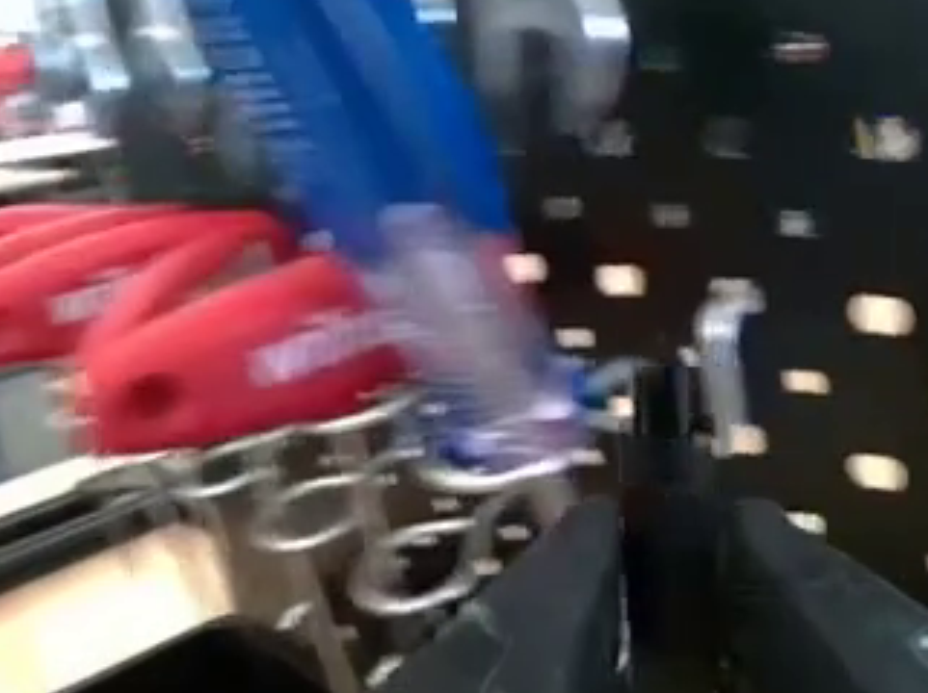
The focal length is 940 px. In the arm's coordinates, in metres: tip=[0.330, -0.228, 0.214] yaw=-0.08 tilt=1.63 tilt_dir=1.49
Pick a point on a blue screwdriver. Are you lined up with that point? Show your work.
Blue screwdriver: at (342, 59)
Going straight down, the gripper lands at: (677, 544)
Gap right in the image ~ -0.035 m
Gap up in the image ~ 0.023 m
Image right, in the arm's axes = (cos(yaw), sin(yaw)) = (cos(-0.08), sin(-0.08)) = (0.997, -0.080)
Image up, in the arm's axes = (-sin(yaw), cos(yaw)) = (0.080, 0.997)
Move = gap right * image right + gap up * image up = -0.035 * (0.997, -0.080) + 0.023 * (0.080, 0.997) = (-0.033, 0.026) m
Target = tip + move = (0.330, -0.228) + (-0.033, 0.026) = (0.297, -0.202) m
Distance to move = sqrt((-0.033)**2 + 0.026**2) = 0.042 m
Lined up (within 0.02 m)? 0.042 >= 0.02, so no
